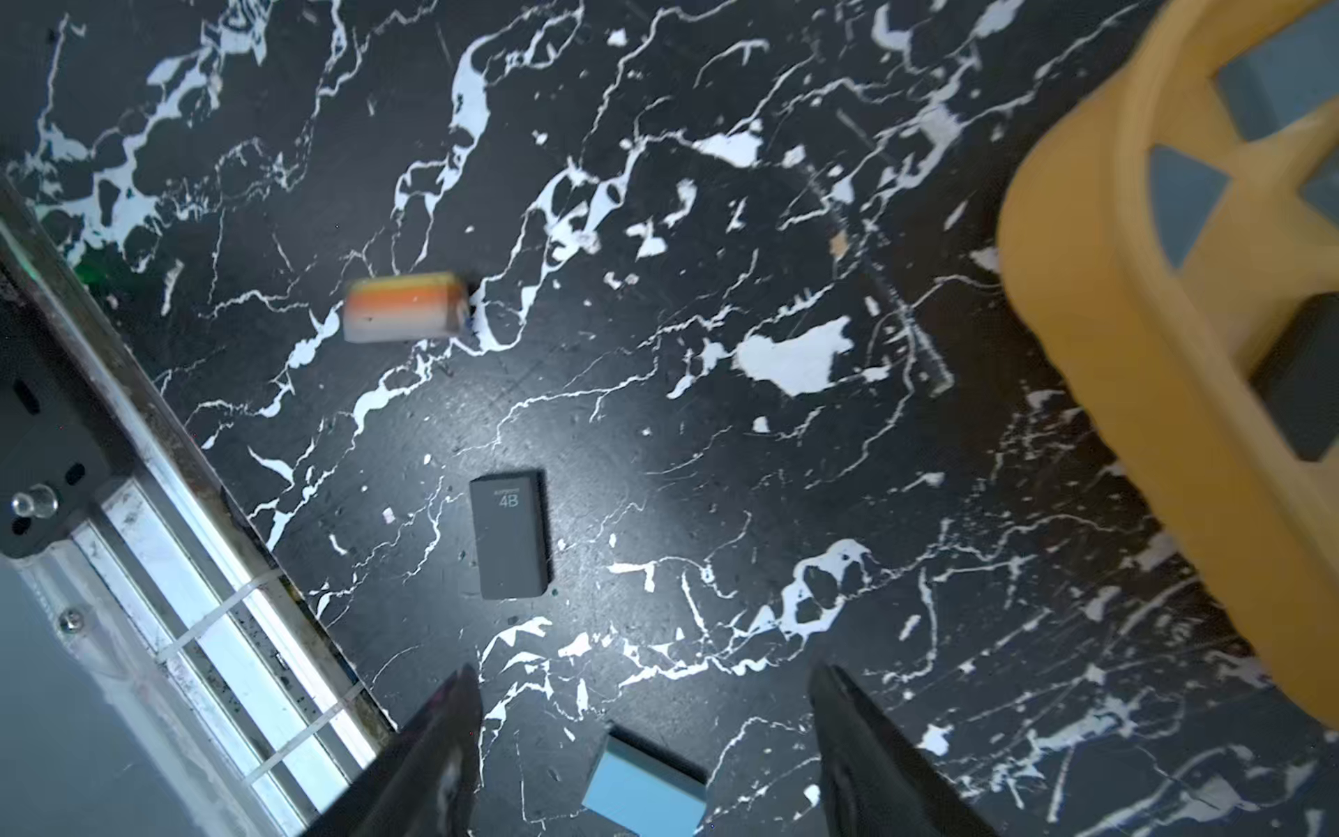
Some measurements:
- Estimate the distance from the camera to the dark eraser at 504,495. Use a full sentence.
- The camera is separated from the dark eraser at 504,495 by 7.0 inches.
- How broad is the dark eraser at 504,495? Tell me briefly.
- Width-wise, the dark eraser at 504,495 comes in at 1.0 inches.
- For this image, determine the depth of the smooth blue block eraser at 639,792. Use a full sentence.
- The range from the camera to the smooth blue block eraser at 639,792 is 7.1 inches.
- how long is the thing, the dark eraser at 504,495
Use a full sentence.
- From one end to the other, the dark eraser at 504,495 is roughly 1.8 inches.
